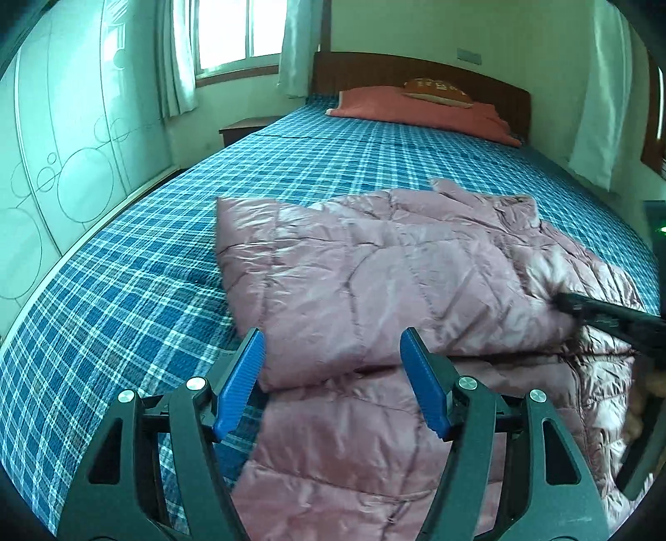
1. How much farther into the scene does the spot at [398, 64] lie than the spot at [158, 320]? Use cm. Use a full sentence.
The spot at [398, 64] sits deeper in the scene than the spot at [158, 320], by 93.1 cm.
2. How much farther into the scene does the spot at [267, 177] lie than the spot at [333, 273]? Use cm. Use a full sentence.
The spot at [267, 177] sits deeper in the scene than the spot at [333, 273], by 28.0 cm.
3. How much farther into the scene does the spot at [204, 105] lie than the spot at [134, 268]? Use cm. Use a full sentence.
The spot at [204, 105] sits deeper in the scene than the spot at [134, 268], by 137.9 cm.
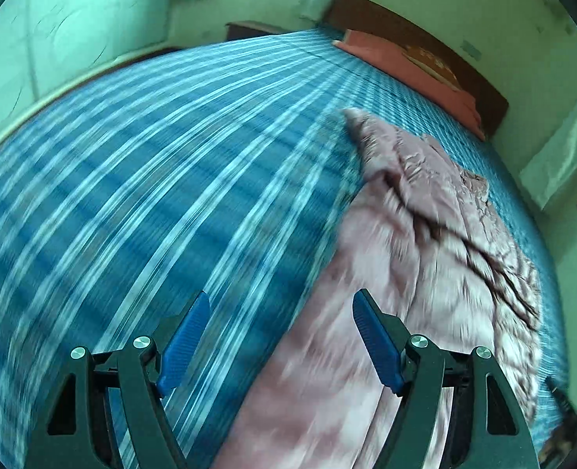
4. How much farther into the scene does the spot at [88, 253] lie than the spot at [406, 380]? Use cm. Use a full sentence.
The spot at [88, 253] sits deeper in the scene than the spot at [406, 380], by 7.4 cm.
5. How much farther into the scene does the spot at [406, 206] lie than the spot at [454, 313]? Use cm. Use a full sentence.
The spot at [406, 206] sits deeper in the scene than the spot at [454, 313], by 4.1 cm.
